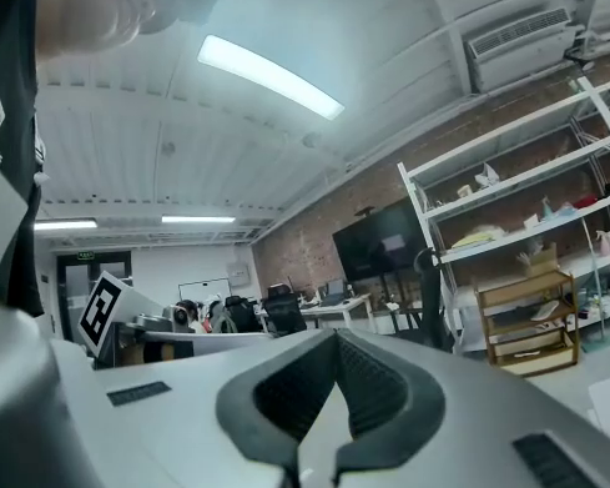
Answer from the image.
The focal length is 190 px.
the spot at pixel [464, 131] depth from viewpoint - 1.5 m
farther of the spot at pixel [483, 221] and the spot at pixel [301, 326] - the spot at pixel [301, 326]
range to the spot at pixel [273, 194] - 3.3 m
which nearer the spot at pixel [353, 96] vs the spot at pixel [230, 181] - the spot at pixel [353, 96]
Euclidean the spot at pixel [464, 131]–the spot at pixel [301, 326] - 3.3 m
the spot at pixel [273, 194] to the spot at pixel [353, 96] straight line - 2.1 m
